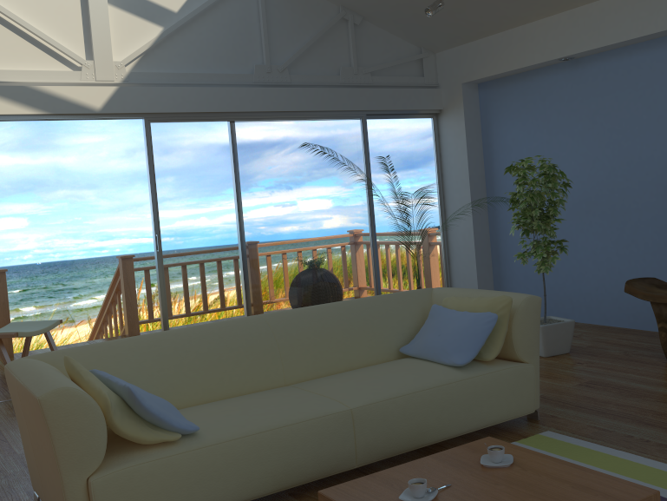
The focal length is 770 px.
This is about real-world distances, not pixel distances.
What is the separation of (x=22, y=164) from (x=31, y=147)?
0.30 metres

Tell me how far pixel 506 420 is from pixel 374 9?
427 centimetres

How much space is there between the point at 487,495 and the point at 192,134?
14.3ft

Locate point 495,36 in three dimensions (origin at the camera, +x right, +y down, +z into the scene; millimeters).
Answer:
(1432, -1885, 6679)

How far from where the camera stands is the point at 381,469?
3472 mm

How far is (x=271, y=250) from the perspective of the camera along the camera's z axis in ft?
21.6

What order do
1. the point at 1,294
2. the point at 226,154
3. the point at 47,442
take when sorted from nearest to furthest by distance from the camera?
the point at 47,442, the point at 226,154, the point at 1,294

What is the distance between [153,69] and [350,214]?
2.13m

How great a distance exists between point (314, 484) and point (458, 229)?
4.42 m

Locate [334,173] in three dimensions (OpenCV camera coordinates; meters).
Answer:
(0.01, -0.69, 6.88)

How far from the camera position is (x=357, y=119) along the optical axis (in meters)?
6.99

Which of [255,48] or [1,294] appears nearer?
[255,48]

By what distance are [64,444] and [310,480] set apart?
1.00 m

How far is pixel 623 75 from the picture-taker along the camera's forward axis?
5.82 m

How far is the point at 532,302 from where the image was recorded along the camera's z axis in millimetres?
3879

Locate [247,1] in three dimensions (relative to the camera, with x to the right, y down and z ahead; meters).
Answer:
(-0.73, -2.10, 6.45)

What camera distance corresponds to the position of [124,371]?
11.4 ft

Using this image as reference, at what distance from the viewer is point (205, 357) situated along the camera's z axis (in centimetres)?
367

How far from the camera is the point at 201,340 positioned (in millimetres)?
3720

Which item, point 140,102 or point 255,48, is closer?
point 140,102

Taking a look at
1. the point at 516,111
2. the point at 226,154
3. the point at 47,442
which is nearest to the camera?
the point at 47,442

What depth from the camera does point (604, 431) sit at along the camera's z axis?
145 inches

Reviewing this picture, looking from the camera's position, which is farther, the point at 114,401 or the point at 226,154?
the point at 226,154
